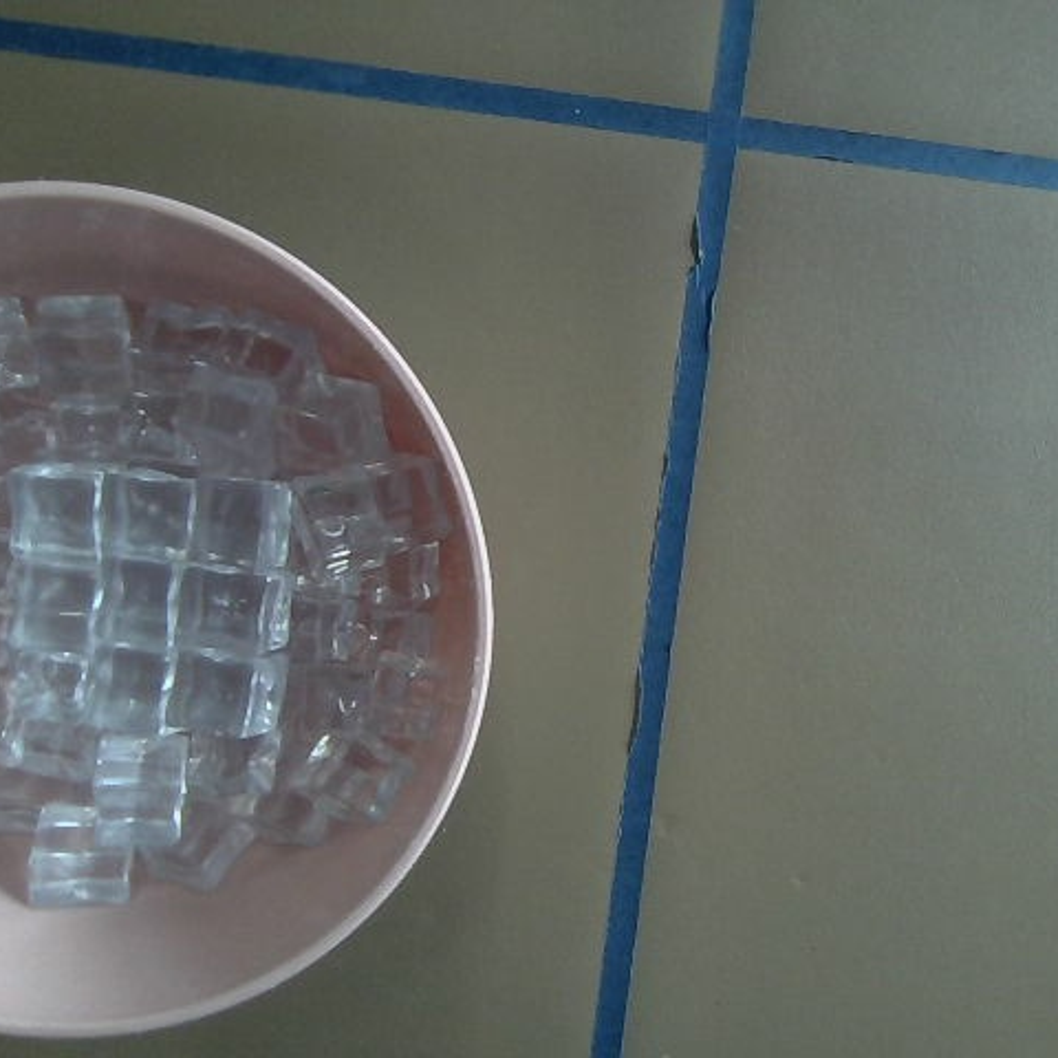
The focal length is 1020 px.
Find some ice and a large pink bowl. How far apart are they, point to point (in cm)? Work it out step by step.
Ice: at (73, 871), depth ≈ 28.1 cm
Large pink bowl: at (177, 957), depth ≈ 26.7 cm
Difference in the image plane ≈ 4.0 cm
Depth difference = 28.1 - 26.7 = 1.4 cm
Straight-line distance = √(difference in the image plane² + depth difference²) = √(4.0² + 1.4²) = 4.2 cm
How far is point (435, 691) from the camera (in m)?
0.28
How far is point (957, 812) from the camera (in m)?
0.34
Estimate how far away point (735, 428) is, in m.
0.34
